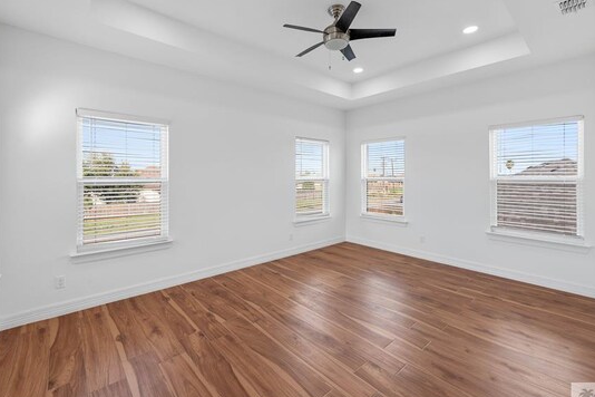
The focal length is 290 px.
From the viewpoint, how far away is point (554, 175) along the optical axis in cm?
351

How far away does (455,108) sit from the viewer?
4281 millimetres

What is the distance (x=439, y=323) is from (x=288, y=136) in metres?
3.35

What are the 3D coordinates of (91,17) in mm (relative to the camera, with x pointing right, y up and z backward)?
(-1796, 1586, -2475)

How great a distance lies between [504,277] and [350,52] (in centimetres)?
348

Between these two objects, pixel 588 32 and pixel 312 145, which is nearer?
pixel 588 32

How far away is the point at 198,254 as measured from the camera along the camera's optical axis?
12.8 ft

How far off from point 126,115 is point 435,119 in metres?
4.26

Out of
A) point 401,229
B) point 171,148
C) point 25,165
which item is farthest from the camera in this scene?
point 401,229

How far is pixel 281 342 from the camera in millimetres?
2471

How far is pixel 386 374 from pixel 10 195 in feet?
11.4

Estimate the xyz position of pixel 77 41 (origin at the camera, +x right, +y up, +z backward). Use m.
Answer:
(-2.22, 1.59, -2.87)

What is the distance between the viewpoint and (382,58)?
397cm

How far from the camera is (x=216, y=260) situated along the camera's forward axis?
13.4ft

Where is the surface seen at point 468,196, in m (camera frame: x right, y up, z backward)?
(2.46, 0.03, -4.21)

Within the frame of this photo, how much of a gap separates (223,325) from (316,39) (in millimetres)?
3262

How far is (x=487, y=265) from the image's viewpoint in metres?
4.09

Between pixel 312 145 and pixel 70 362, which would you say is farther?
pixel 312 145

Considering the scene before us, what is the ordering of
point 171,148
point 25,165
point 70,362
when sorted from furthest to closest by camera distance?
1. point 171,148
2. point 25,165
3. point 70,362

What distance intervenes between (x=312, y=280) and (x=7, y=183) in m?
3.29

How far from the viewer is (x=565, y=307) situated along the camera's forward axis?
10.1ft

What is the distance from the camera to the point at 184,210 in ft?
12.2
